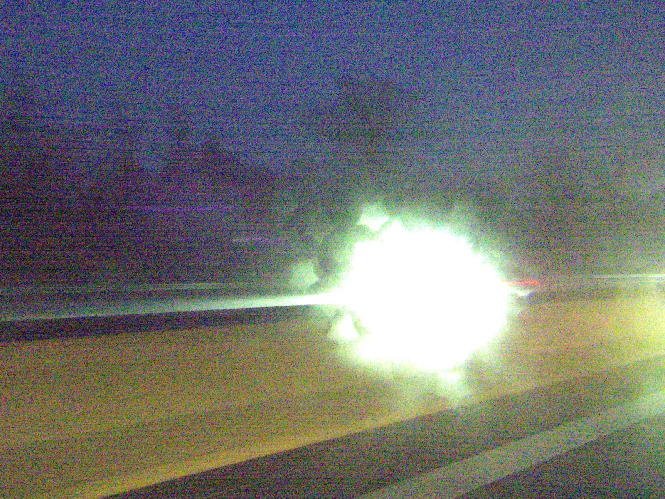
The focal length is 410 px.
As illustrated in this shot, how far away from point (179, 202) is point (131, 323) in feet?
171

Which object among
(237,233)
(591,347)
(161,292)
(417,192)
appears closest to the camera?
(591,347)

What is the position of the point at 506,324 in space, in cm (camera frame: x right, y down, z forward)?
(208, 87, 502)

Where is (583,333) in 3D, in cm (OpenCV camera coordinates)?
(350, 113, 591)

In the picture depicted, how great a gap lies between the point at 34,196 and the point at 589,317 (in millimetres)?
72227

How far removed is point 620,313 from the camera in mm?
6590

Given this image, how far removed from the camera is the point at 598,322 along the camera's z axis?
242 inches

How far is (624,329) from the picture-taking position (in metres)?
6.51

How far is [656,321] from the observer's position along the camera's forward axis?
7.29 m

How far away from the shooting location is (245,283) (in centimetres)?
2258

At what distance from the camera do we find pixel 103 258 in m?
27.9

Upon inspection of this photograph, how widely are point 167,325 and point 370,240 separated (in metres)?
41.9

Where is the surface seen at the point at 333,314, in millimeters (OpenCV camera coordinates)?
(5, 573, 3735)

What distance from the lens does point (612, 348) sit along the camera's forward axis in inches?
241

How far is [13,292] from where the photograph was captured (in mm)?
16803

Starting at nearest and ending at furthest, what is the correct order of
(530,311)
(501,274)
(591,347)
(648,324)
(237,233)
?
1. (530,311)
2. (591,347)
3. (648,324)
4. (501,274)
5. (237,233)

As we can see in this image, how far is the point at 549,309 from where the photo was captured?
18.3 ft

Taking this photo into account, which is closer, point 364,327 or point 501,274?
point 364,327

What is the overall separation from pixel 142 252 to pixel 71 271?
35.1 meters

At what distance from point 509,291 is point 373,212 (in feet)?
124

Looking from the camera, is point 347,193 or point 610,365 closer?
point 610,365

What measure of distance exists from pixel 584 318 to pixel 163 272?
24358 mm

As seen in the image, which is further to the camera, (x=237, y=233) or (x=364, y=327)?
(x=237, y=233)
